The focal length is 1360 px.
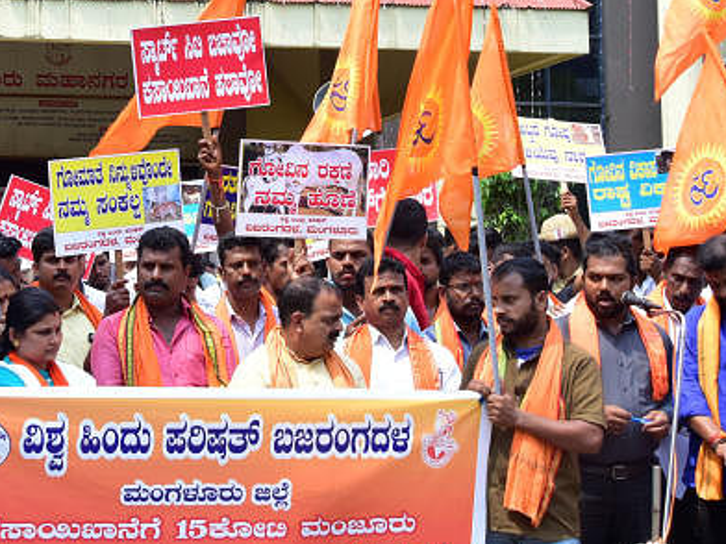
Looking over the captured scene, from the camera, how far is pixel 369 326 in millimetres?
6149

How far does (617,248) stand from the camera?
6.03 meters

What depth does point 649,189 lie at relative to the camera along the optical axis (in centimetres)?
958

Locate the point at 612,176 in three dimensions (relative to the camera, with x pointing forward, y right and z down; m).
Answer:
(9.71, 1.69, -0.66)

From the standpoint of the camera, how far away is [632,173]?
9610 millimetres

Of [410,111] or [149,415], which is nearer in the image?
[149,415]

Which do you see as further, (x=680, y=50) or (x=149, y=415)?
(x=680, y=50)

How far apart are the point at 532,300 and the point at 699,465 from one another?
1.32m

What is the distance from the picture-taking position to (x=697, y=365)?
6477mm

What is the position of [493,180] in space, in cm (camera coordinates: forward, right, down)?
(1429, 131, -95)

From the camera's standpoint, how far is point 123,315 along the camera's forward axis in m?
5.92

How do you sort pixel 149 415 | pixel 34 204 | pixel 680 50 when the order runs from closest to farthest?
1. pixel 149 415
2. pixel 680 50
3. pixel 34 204

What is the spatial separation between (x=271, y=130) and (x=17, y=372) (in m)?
14.3

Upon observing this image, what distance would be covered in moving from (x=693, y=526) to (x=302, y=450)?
2.25 meters

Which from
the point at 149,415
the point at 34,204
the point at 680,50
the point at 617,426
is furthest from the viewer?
the point at 34,204

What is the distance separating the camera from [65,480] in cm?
495

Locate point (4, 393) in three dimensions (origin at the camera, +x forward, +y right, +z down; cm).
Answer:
(487, -131, 45)

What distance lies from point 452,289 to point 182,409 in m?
1.84

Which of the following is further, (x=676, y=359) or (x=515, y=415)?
(x=676, y=359)

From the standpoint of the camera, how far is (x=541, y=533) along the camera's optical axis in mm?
5374

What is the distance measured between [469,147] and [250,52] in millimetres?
2662

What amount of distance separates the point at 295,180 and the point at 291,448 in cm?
238

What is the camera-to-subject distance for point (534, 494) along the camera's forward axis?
531 centimetres
